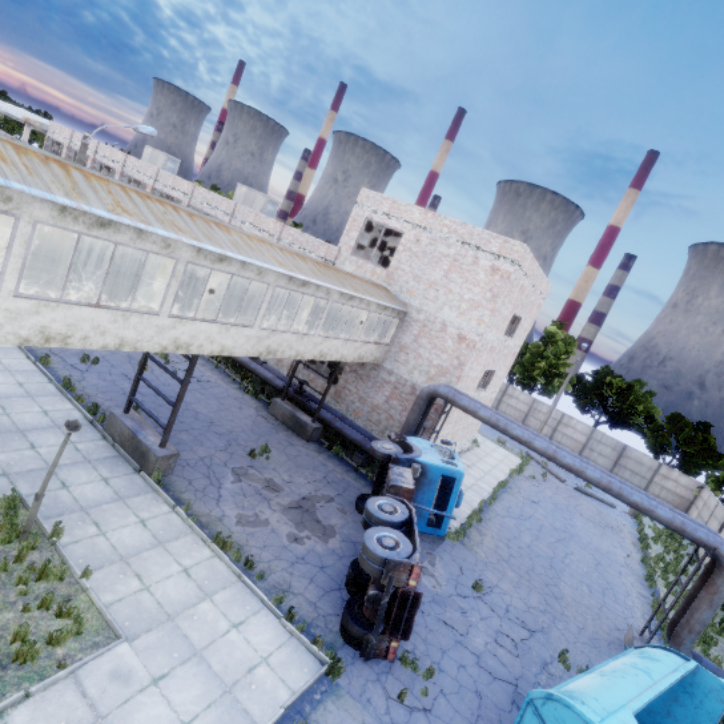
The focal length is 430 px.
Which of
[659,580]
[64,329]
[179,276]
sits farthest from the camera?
[659,580]

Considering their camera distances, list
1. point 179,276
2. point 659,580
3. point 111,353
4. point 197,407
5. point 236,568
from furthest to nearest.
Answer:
point 659,580, point 111,353, point 197,407, point 236,568, point 179,276

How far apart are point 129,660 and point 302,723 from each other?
3538 millimetres

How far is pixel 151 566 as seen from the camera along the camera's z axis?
10.7 meters

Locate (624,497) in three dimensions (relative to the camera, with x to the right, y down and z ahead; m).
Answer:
(9.32, 4.76, 14.81)

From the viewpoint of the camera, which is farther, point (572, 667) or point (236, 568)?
point (572, 667)

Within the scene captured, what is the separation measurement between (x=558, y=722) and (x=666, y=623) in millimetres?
13632

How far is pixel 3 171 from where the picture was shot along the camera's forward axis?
24.4 feet

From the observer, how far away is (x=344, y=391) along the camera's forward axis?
2342 centimetres

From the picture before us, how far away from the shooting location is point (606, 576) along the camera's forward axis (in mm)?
20172

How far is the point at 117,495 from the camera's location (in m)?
12.5

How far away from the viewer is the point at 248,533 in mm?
13159

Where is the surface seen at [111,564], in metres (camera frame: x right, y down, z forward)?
(-5.86, 4.74, 10.32)

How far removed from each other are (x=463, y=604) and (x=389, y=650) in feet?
14.7

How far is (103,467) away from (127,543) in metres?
3.25

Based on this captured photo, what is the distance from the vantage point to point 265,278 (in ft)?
42.7

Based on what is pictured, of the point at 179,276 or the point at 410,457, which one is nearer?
the point at 179,276

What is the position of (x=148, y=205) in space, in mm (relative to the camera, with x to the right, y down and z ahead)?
(-5076, -3749, 10298)

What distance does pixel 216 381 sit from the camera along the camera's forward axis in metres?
22.9

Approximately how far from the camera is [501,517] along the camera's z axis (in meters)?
21.6

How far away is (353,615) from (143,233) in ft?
34.3

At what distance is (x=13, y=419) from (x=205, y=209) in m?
20.0

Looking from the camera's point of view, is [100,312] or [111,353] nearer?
[100,312]
